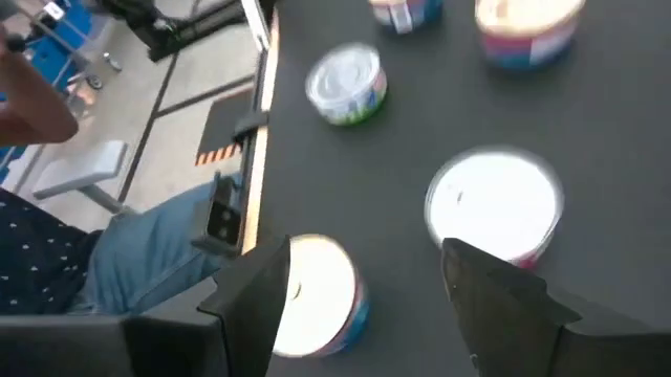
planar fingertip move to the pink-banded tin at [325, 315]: Left by 18 mm / down by 107 mm
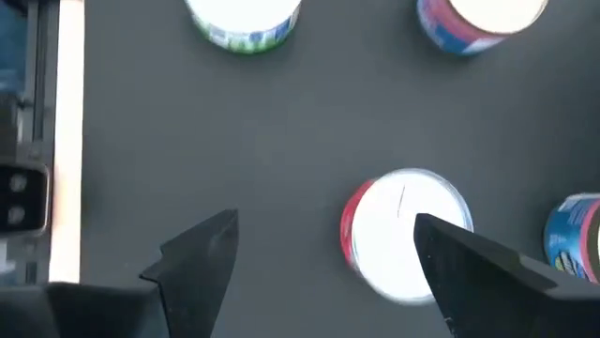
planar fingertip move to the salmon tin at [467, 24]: Right by 108 mm / up by 78 mm
